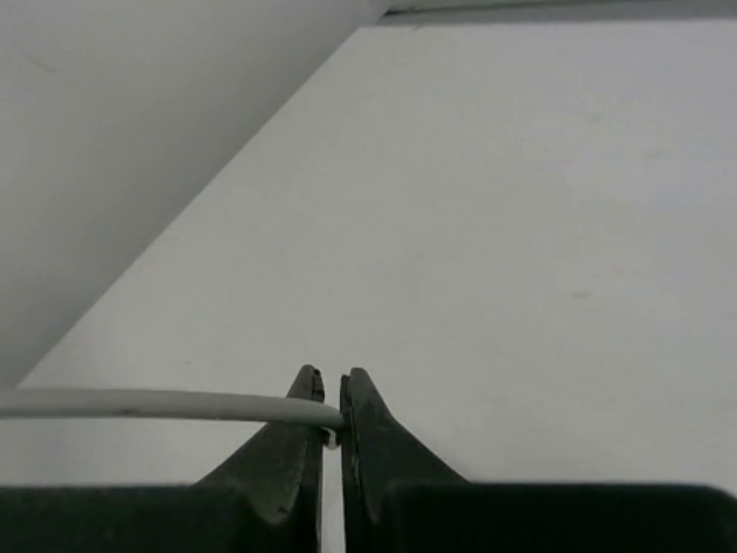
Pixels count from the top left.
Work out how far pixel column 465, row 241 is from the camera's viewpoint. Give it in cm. The camera is 29.7 cm from pixel column 465, row 241.
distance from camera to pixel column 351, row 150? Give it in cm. Its depth is about 41.6 cm.
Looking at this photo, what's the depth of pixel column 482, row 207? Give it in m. 0.306 m or so.
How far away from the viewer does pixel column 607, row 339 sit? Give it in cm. About 22.3 cm from the camera.
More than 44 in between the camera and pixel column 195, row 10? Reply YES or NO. NO
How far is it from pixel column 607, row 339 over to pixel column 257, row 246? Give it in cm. I'd say 24.8 cm.
